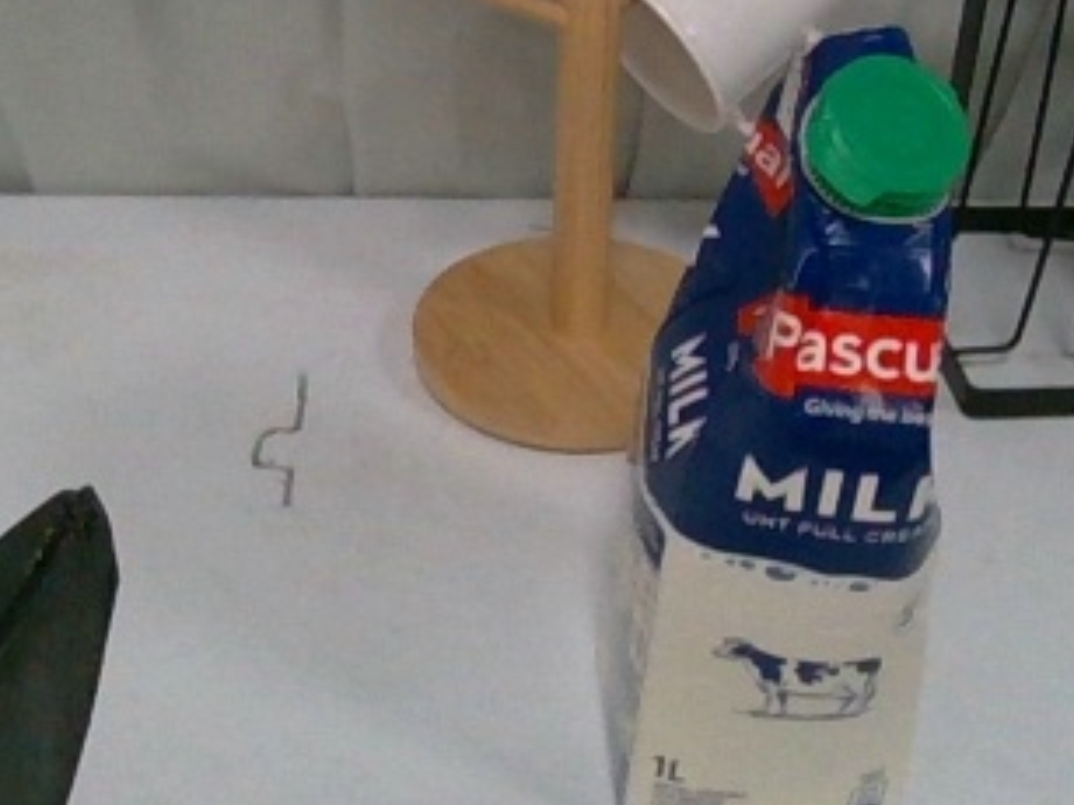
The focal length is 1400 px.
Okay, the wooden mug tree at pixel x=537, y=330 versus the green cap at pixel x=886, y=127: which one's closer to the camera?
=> The green cap
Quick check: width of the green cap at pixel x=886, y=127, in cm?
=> 2.9 cm
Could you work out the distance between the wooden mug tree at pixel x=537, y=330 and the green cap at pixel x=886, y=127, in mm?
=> 276 mm
